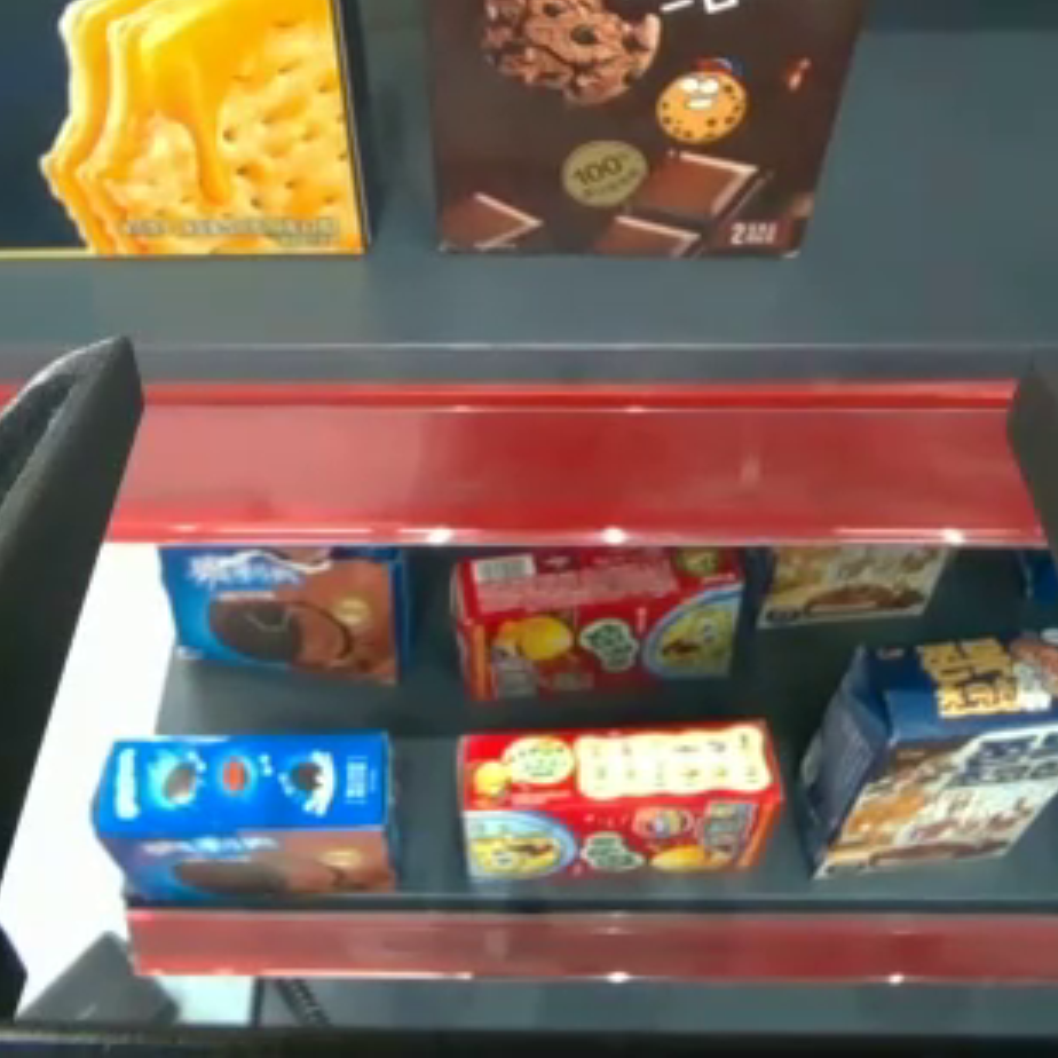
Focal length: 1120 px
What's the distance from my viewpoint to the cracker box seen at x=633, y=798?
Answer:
21.0 inches
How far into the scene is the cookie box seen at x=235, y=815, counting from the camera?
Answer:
20.9 inches
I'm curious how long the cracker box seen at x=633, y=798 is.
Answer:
5.9 inches
